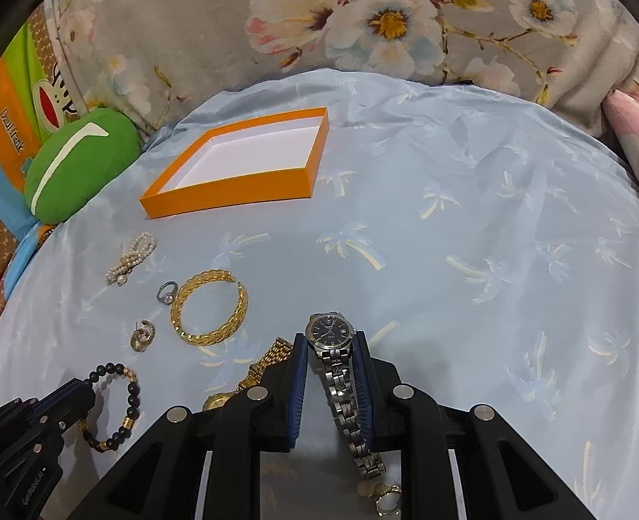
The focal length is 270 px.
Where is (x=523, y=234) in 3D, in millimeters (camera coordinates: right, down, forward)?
(164, -23, 169)

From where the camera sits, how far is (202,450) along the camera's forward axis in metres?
0.061

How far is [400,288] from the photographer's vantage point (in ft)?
0.518

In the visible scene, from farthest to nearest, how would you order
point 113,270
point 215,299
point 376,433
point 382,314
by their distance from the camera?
point 113,270 > point 215,299 > point 382,314 > point 376,433

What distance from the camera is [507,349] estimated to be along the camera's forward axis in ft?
0.378

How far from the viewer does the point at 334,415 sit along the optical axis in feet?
0.364

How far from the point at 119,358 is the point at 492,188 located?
0.354m

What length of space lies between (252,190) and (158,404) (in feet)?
0.636

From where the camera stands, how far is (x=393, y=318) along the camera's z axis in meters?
0.144

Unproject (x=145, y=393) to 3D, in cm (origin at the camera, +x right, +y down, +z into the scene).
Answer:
(-11.4, 8.3, 12.9)

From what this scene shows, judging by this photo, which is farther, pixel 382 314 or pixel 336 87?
pixel 336 87

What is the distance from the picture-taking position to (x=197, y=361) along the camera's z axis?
5.62 inches

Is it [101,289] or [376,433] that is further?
[101,289]

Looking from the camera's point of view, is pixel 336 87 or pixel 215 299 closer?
pixel 215 299

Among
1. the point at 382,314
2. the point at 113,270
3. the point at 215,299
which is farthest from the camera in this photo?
the point at 113,270

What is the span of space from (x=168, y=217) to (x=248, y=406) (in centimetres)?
26.8

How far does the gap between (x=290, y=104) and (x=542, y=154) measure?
1.324ft

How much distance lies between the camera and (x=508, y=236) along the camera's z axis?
0.555ft

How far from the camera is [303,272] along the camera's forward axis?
0.589 feet

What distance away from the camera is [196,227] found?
24.1 centimetres

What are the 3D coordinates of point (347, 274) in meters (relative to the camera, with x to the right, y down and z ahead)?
(0.018, 0.009, 0.172)

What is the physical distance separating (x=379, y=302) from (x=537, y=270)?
0.124 meters

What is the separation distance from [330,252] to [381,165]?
13.3cm
